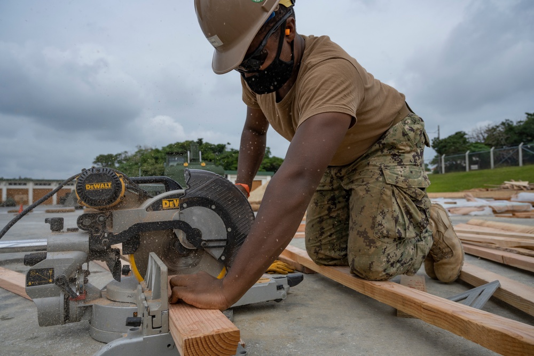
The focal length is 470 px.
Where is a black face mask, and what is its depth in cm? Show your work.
Pixel: (272, 73)
Endpoints: (256, 93), (292, 44)
Size in the image = sqrt((292 - 256)^2 + (93 - 44)^2) = 61 px
Real size: about 15.0 cm
Distance = focal length * real size / size in the image = 470 * 15.0 / 61 = 115.6 cm
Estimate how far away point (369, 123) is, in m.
1.254
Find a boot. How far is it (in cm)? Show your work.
Pixel: (444, 247)
Endpoints: (438, 204), (447, 282)
Size in the image = sqrt((447 - 438)^2 + (282 - 204)^2) = 79 px
Real size: about 25.2 cm
Distance = focal length * real size / size in the image = 470 * 25.2 / 79 = 149.9 cm
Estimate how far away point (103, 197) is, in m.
1.090
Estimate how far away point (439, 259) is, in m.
1.507
